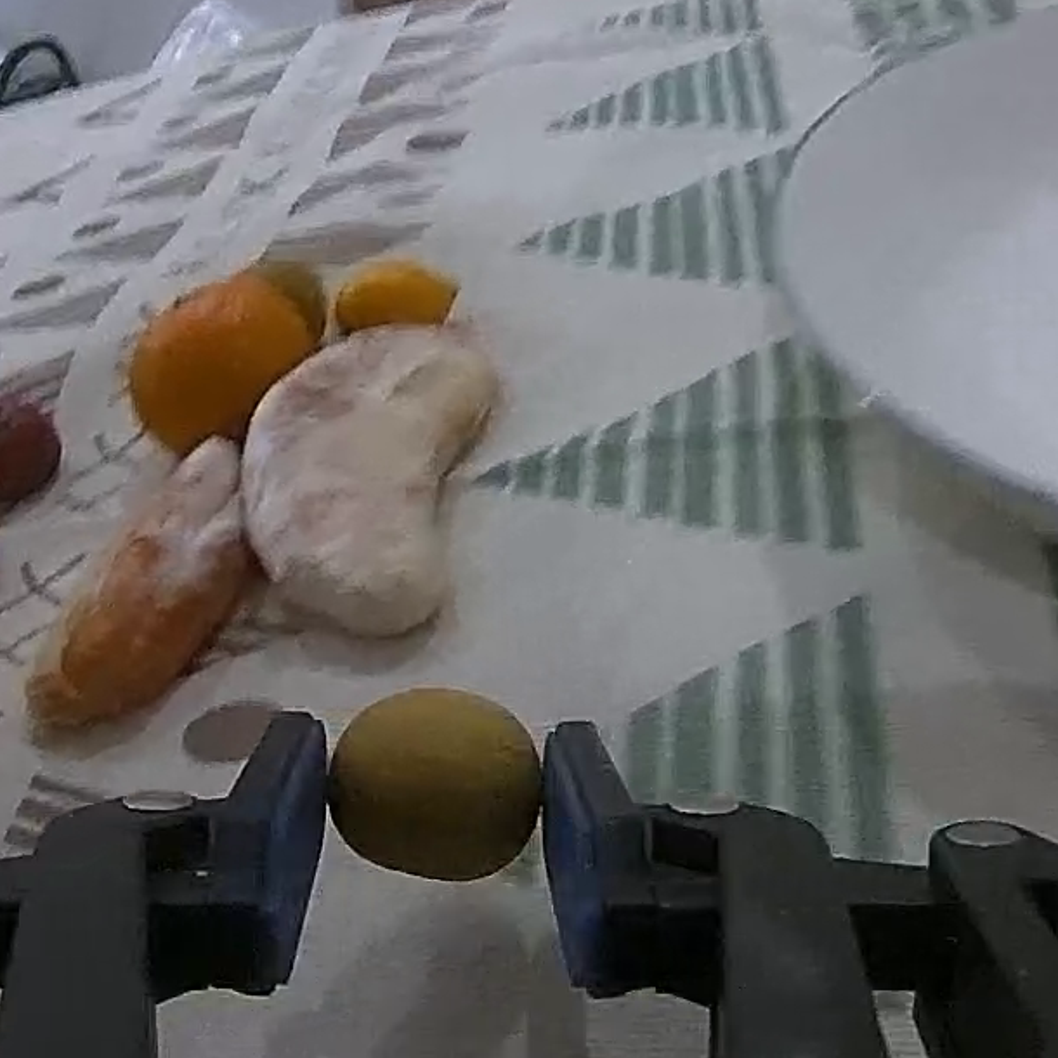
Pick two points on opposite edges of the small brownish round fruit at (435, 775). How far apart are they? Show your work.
True span ~ 2.0 cm
Edges: (435, 689), (435, 878)
Span in the image = 878 - 689 = 189 px
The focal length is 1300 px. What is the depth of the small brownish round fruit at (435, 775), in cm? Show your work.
Distance = focal length * true span / span in the image = 1300 * 2.0 / 189 = 13.8 cm
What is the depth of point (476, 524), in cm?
25.1
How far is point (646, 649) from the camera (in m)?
0.211
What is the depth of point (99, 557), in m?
0.256
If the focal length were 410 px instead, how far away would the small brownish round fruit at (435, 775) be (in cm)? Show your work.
Distance = focal length * true span / span in the image = 410 * 2.0 / 189 = 4.3 cm
